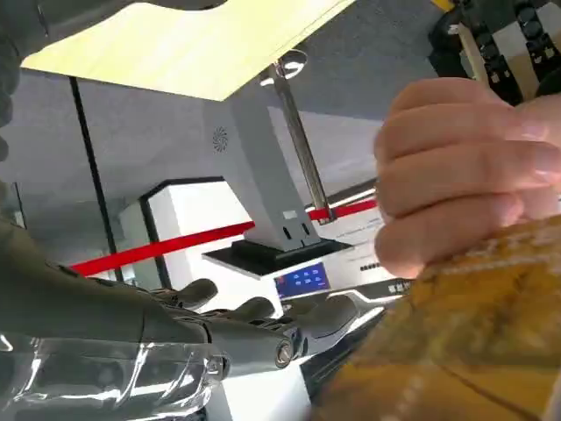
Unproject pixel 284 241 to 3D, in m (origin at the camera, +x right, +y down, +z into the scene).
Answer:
(0.011, 0.108, 1.317)

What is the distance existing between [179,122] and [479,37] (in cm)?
172.0

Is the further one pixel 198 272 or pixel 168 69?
pixel 198 272

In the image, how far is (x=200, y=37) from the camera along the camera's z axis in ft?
1.27

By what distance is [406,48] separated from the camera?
2432 mm

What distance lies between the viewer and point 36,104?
172.0cm

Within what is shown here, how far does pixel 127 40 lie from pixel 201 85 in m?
0.14

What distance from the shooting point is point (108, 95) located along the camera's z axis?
1.83m

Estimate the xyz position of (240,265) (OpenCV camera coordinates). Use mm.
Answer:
(-131, 177, 1216)

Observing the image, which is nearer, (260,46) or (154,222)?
(260,46)

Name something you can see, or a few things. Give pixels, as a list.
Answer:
- card (487, 325)

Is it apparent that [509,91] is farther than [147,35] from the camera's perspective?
Yes

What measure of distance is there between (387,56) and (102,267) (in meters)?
2.13

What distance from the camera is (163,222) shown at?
3651 millimetres

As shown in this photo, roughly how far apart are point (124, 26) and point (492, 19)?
2.04 metres

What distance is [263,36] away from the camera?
42.4 centimetres

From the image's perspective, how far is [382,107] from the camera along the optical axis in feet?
11.35

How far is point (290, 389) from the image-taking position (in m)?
3.73
